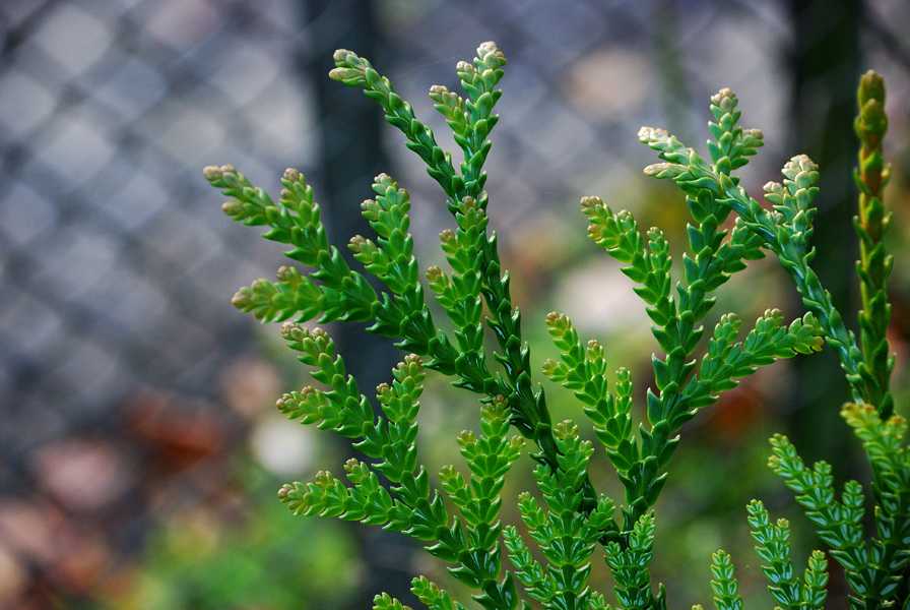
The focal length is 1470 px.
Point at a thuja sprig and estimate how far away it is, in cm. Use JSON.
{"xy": [459, 200], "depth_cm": 23.5}
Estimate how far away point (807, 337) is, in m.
0.227
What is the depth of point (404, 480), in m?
0.233
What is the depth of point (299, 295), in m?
0.220
